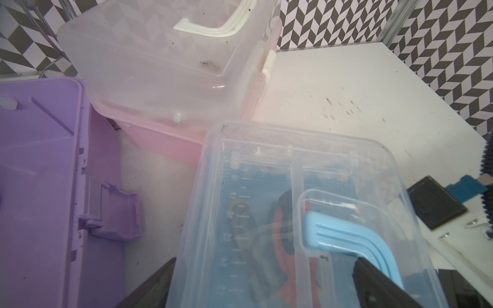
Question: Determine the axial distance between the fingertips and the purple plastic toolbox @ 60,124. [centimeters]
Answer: 15.0 centimeters

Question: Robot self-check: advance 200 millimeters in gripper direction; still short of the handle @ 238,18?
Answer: no

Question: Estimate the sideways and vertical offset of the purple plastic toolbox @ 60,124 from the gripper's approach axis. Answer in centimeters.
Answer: left 24.6 centimeters; up 2.9 centimeters

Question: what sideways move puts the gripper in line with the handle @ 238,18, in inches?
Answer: left 0.7 inches

